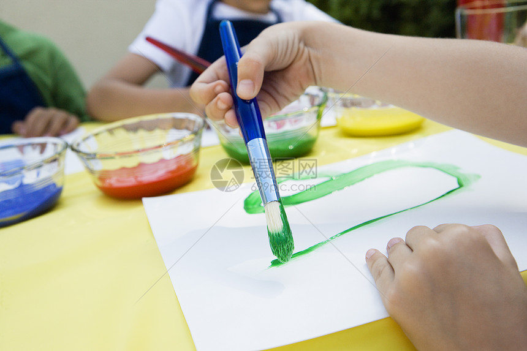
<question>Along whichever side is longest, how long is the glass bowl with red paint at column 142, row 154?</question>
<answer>about 109 millimeters</answer>
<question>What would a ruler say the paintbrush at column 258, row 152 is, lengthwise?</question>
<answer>about 186 millimeters</answer>
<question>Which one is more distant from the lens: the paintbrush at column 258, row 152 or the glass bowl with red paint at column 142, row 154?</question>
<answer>the glass bowl with red paint</answer>
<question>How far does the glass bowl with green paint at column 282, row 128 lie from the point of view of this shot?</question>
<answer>about 485 millimeters</answer>
